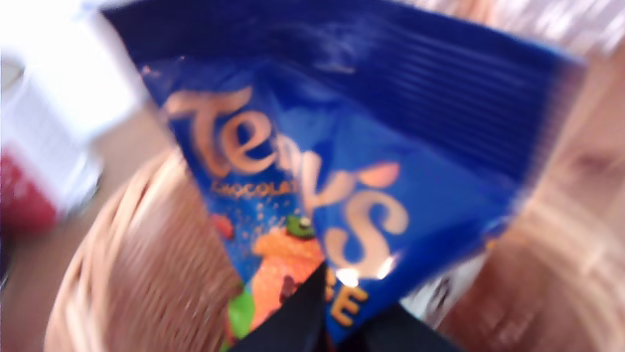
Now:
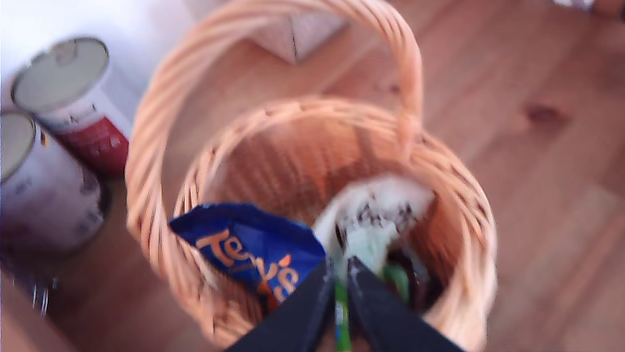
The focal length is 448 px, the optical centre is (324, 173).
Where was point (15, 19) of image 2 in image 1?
out of view
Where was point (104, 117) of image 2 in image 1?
[7, 151]
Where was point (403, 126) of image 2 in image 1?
hidden
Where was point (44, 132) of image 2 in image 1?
out of view
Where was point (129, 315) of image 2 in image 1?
out of view
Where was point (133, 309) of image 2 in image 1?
out of view
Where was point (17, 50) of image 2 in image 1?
out of view
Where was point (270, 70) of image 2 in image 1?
hidden
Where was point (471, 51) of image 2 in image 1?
hidden
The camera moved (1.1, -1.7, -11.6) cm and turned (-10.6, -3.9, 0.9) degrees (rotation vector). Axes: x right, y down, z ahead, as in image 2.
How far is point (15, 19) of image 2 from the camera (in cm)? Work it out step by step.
Match in image 1: out of view, so can't triangulate
Depth ≈ 43.7 cm
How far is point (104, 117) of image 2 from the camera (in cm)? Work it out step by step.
Match in image 1: (7, 151)
Lens distortion: small
With the camera's turn undone = (7, 151) rotated by (10.6, 3.9, -0.9) degrees = (43, 74)
Parallax in x = 43 - 104 = -61 px
Pixels from centre = 43 - 324 = -281 px
Depth = (focal length × move right - pixels from centre × move ahead) / parallax = (448 × 1.1 - (-281) × (-11.6)) / (-61) = (492.8 - 3259.6) / (-61) = -2766.8 / (-61) = 45.4 cm
